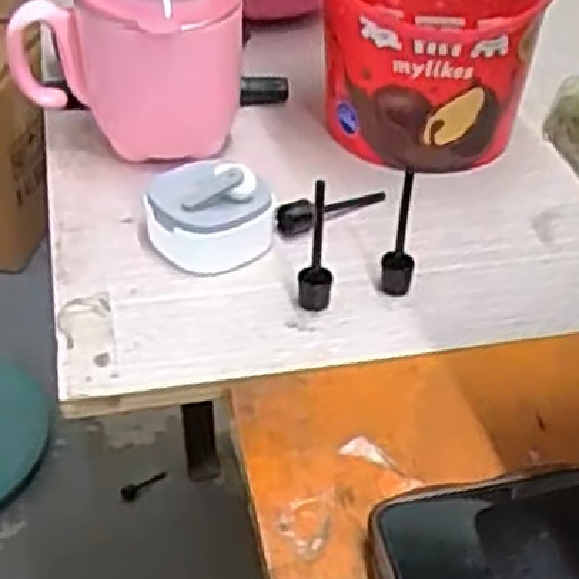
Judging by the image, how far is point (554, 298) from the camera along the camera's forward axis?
1.481 feet

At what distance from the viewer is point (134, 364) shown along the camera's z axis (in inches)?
16.30

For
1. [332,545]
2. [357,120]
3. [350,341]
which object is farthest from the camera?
[357,120]

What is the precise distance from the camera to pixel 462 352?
0.422m

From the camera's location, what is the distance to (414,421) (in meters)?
0.386

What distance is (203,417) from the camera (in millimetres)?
1244

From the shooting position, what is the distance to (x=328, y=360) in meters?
0.418

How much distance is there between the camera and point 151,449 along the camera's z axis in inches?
53.41

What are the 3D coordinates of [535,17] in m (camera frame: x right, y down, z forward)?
(0.123, -0.136, 0.485)

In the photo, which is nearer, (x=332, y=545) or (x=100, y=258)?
(x=332, y=545)

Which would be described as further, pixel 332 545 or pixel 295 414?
pixel 295 414

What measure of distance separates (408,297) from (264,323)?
67mm

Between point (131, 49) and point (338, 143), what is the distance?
12.1cm

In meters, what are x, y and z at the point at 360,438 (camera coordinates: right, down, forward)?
(0.027, 0.057, 0.375)

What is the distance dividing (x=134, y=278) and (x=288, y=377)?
0.093 m

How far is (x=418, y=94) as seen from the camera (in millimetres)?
497

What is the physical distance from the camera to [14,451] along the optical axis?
123.4cm

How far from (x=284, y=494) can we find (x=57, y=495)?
98.1cm

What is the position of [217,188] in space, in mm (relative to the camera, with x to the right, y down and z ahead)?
(-32, -45, 453)

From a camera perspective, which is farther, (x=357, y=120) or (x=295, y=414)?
(x=357, y=120)

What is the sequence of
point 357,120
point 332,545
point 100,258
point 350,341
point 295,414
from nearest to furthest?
1. point 332,545
2. point 295,414
3. point 350,341
4. point 100,258
5. point 357,120

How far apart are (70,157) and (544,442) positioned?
11.77 inches

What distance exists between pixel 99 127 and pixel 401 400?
24.7 cm
